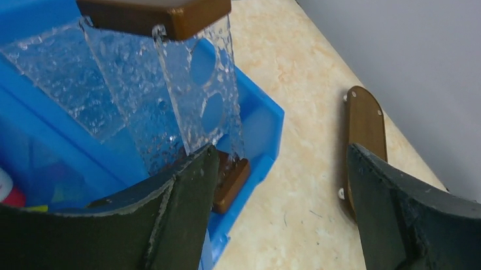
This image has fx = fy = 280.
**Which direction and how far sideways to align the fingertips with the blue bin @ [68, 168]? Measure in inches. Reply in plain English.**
For the fingers to line up with the blue bin @ [68, 168], the hand should shift 4.9 inches to the left.

